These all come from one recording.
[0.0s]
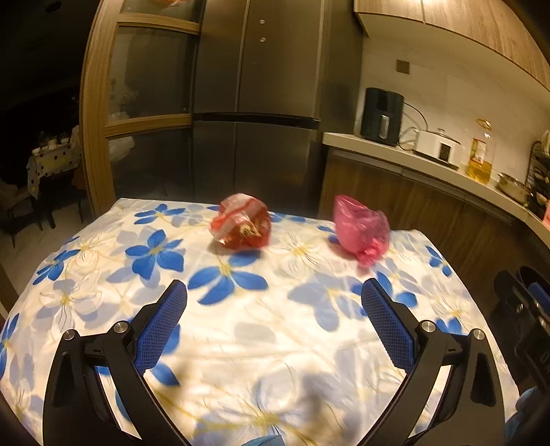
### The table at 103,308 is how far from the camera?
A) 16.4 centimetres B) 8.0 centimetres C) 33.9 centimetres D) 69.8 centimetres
A

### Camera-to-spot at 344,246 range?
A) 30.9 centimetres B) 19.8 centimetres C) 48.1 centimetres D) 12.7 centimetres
A

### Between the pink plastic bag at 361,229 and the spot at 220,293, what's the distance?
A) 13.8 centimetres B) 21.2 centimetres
B

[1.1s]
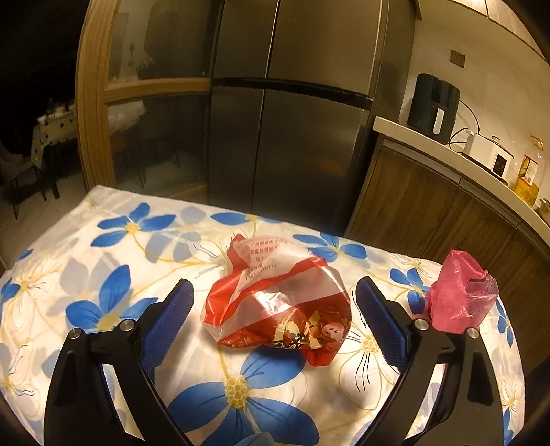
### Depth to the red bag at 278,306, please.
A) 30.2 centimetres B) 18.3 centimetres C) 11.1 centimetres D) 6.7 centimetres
C

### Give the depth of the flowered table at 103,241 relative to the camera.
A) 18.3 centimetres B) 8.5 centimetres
A

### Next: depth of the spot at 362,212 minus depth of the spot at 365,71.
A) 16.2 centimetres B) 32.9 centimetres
B

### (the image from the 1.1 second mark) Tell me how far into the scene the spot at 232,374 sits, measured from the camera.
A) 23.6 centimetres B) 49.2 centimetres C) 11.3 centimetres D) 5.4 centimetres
C

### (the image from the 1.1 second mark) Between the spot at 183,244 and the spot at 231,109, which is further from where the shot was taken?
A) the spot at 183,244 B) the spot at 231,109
B

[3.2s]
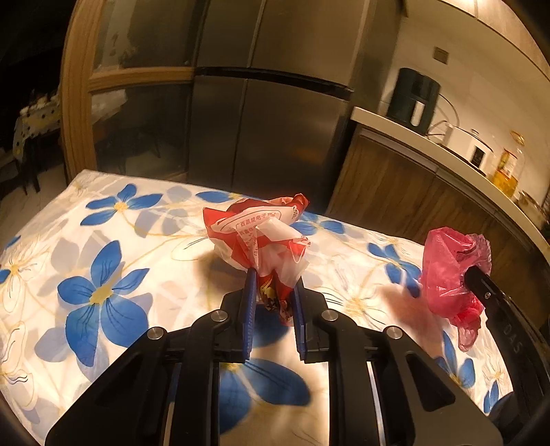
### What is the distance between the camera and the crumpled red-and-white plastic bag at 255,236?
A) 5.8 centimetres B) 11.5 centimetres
B

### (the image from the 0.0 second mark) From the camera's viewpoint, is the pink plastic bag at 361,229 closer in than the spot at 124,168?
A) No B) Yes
B

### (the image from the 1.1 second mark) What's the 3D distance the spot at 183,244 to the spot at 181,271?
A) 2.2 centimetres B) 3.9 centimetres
B

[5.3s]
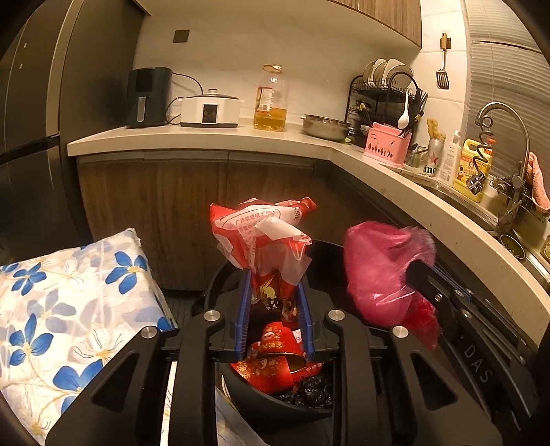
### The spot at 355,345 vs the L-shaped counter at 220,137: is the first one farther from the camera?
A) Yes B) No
B

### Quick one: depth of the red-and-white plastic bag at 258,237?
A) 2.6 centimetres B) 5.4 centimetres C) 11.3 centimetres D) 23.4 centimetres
C

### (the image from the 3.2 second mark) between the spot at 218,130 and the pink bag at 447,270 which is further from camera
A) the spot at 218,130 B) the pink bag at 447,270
A

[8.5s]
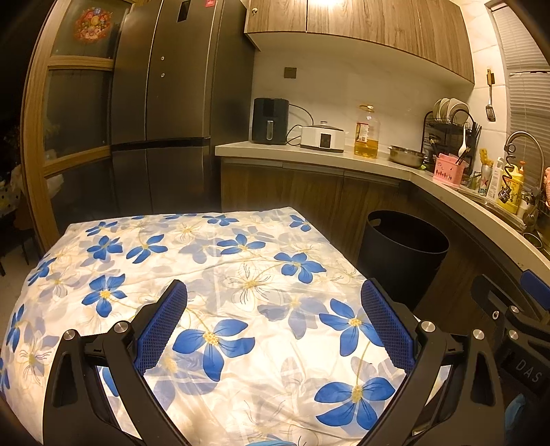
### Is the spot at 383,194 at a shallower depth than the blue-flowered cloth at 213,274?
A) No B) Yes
A

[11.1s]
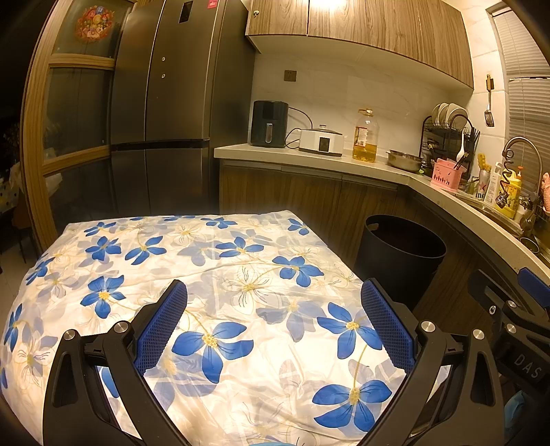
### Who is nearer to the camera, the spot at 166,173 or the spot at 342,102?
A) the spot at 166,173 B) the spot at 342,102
A

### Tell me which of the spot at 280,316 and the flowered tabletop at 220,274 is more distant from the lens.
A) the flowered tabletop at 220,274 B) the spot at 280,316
A

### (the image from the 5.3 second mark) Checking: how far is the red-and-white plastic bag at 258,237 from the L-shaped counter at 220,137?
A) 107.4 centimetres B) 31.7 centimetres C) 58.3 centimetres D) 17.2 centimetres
C

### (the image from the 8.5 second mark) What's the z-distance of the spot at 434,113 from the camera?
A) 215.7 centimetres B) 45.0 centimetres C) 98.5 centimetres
C

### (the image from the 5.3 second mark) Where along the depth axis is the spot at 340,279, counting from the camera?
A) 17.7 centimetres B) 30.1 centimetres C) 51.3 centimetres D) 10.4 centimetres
B

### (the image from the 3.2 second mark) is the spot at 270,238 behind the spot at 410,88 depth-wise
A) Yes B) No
B

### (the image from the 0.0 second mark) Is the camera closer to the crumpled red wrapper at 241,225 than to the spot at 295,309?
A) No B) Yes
A

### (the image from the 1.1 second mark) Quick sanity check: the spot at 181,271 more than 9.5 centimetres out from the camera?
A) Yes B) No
A

